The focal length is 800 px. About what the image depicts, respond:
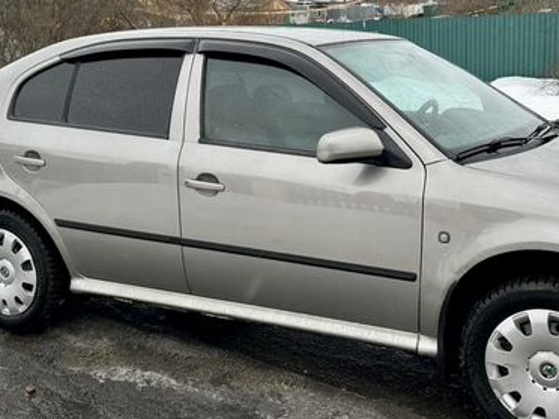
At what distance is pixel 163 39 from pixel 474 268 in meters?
1.97

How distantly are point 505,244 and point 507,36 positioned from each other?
16.7 meters

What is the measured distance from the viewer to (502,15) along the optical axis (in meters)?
18.9

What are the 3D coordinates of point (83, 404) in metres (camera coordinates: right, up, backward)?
(-0.88, -0.88, -3.73)

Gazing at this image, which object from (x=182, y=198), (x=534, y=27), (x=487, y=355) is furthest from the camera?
(x=534, y=27)

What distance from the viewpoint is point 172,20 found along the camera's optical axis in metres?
27.4

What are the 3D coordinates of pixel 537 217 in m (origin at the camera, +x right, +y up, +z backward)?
(0.97, -0.03, -2.95)

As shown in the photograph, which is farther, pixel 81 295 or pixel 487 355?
pixel 81 295

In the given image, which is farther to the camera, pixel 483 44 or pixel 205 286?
pixel 483 44

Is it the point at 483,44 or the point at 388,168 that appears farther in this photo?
the point at 483,44

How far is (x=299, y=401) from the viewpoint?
3.63m

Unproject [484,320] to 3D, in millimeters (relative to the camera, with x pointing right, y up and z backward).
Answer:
(803, -435, -3088)

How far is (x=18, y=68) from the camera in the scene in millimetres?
4539

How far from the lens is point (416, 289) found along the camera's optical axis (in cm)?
321

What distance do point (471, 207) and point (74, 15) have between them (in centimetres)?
1910

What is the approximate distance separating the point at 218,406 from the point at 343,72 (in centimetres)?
159

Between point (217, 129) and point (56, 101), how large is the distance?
1082mm

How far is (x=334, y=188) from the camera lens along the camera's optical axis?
10.9ft

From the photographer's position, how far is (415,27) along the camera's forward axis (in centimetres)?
2083

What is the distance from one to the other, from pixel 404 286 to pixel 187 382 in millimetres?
1262

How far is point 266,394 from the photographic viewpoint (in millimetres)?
3718

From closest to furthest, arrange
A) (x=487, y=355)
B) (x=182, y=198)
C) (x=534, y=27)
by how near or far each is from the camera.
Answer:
(x=487, y=355), (x=182, y=198), (x=534, y=27)

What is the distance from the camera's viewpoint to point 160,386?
386cm
